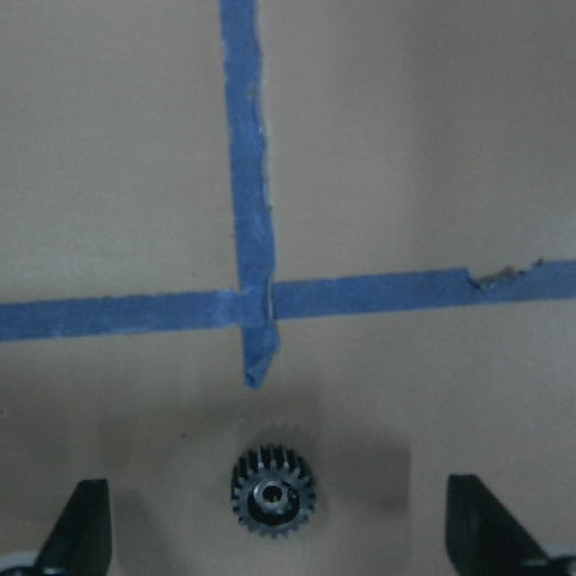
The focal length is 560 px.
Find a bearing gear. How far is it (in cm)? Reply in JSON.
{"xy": [271, 486], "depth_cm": 14.6}
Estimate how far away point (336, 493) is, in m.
0.153
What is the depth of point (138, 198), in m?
0.140
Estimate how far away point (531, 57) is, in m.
0.135
